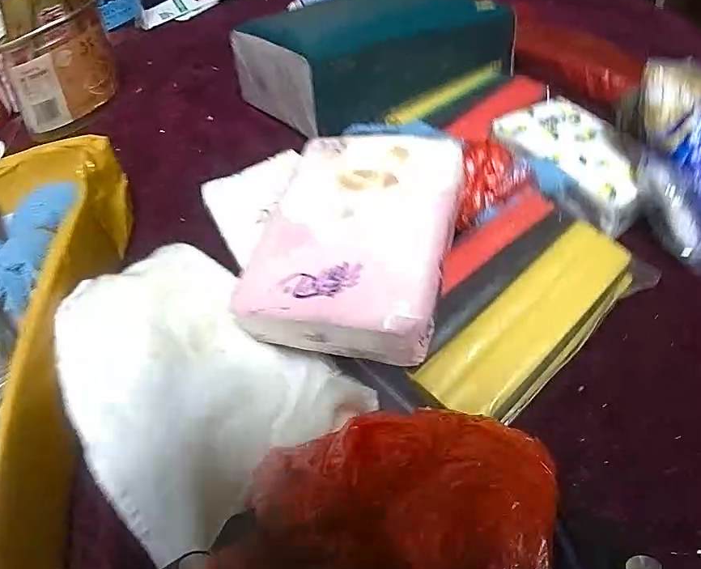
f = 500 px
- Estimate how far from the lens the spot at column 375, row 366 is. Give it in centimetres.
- Maybe 13.6 cm.
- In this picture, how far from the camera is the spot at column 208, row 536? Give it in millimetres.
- Somewhere near 109 mm.
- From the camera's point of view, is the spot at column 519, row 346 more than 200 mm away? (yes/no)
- no
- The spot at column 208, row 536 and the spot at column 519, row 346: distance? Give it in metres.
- approx 0.099 m
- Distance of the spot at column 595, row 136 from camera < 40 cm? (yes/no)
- yes
